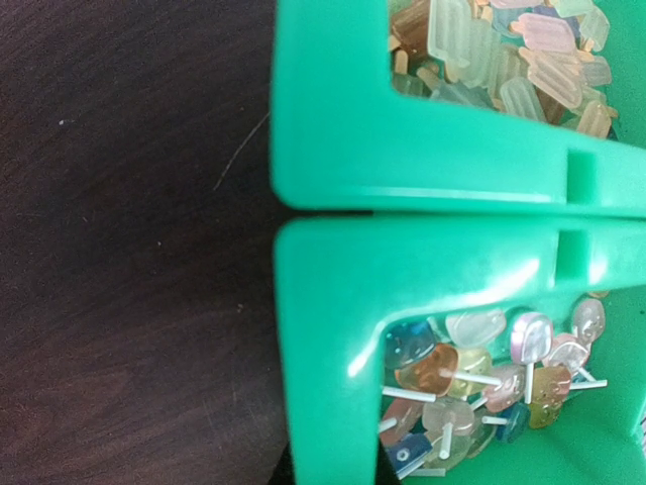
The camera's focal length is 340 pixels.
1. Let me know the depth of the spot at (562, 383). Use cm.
12.6 centimeters
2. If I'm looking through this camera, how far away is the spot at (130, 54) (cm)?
13.5 centimeters
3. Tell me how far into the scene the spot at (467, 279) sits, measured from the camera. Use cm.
4.4 centimeters
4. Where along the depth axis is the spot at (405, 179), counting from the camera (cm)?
3.9 centimeters
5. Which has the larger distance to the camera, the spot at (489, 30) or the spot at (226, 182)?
The spot at (226, 182)
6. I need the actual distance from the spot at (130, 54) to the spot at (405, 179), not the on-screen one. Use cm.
17.6 centimeters
